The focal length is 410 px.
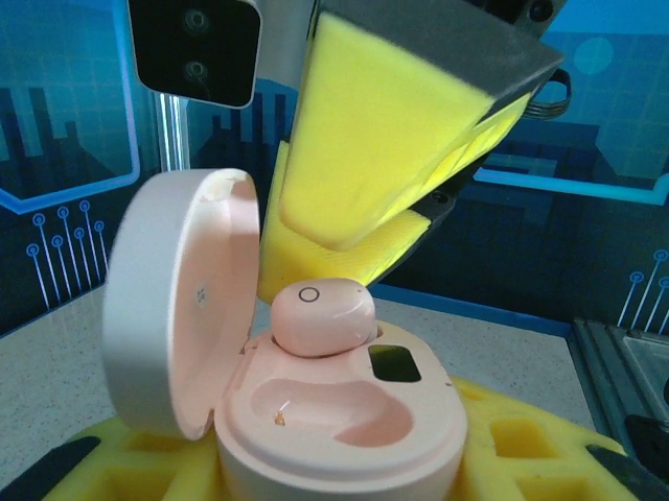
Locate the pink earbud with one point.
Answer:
[319,316]

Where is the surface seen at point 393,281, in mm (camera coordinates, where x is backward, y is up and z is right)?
(-720, -56, 104)

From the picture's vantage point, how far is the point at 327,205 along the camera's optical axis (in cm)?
7.3

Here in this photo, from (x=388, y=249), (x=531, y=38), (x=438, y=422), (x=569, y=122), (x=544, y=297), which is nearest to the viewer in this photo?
(x=438, y=422)

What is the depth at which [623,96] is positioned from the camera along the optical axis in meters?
0.521

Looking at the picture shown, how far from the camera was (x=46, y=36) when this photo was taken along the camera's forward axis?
523 mm

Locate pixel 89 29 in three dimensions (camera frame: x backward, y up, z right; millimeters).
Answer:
(-575, 315, -350)

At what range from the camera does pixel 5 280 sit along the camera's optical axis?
1.738ft

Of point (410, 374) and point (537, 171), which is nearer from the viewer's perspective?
point (410, 374)

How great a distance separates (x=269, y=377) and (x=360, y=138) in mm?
43

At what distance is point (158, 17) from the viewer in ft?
0.422

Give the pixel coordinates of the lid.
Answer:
(178, 292)

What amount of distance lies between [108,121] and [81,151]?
6.9cm

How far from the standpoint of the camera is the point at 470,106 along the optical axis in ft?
0.221

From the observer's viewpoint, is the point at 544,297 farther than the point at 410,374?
Yes

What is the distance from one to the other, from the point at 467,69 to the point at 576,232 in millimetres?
619

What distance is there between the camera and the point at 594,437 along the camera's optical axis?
6.2 cm

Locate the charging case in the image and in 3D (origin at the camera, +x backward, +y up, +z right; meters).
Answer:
[345,418], at (-0.063, -0.026, 0.002)

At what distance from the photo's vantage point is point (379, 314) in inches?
24.33

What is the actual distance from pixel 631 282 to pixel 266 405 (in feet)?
2.272
